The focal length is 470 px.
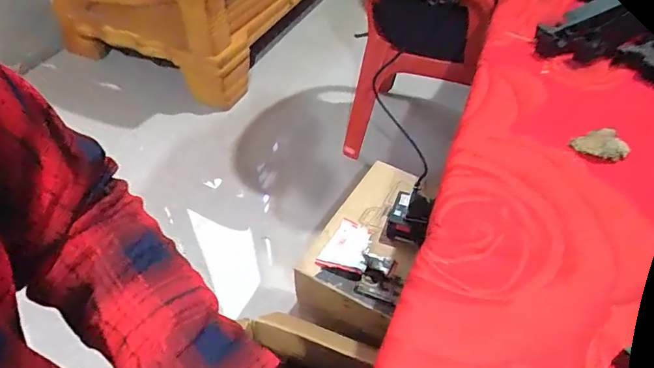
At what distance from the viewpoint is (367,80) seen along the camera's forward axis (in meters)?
1.21

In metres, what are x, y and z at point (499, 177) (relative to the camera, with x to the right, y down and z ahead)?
(0.191, -0.007, 0.522)

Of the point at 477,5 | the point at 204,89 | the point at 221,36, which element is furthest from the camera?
the point at 204,89

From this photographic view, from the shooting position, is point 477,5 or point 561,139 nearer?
point 561,139

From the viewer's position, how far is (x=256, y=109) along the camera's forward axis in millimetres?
1605

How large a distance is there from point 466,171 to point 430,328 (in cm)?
20.6

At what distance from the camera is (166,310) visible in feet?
0.87

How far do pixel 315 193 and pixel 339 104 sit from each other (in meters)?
0.40

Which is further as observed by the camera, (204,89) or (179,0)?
(204,89)

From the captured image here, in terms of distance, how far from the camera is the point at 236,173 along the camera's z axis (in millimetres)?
1344

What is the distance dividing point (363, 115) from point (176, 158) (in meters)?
0.57

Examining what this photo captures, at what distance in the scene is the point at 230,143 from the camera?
135.1 centimetres

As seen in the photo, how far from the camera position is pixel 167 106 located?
5.495ft

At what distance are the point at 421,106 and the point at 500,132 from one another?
4.319 ft

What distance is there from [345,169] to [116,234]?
42.53 inches

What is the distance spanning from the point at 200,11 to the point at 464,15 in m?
0.68

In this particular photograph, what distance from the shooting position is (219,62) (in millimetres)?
1390

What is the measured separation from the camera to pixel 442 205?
1.579 feet

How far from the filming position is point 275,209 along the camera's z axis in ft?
4.21

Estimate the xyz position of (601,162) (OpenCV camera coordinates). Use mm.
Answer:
(312, -24, 533)

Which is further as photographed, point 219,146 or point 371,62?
point 219,146

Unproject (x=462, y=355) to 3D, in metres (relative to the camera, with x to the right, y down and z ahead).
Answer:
(0.105, 0.133, 0.366)

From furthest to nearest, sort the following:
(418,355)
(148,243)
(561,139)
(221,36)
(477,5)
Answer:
(221,36) → (477,5) → (561,139) → (418,355) → (148,243)
